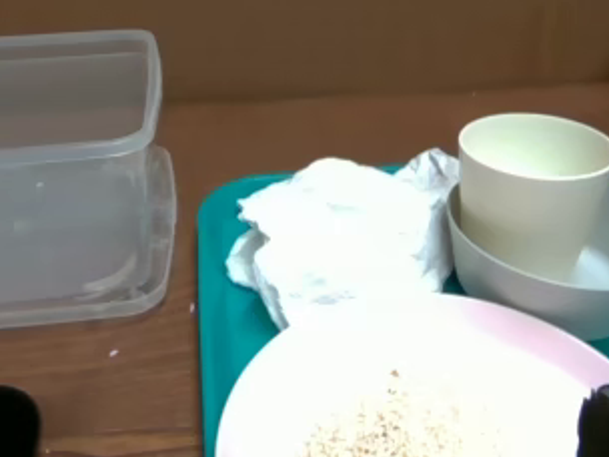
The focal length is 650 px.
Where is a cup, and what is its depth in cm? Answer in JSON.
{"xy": [539, 159], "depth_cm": 35.6}
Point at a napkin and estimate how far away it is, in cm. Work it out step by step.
Position in the image: (343, 241)
Edge pixels: (227, 261), (445, 209)
Size in pixels = √((445 - 227)² + (261 - 209)²) = 224 px
True size ≈ 13.0 cm
Distance = focal length × true size / size in pixels = 650 × 13.0 / 224 = 37.7 cm
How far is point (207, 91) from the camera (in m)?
0.625
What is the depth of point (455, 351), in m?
0.319
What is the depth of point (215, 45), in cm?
60.2
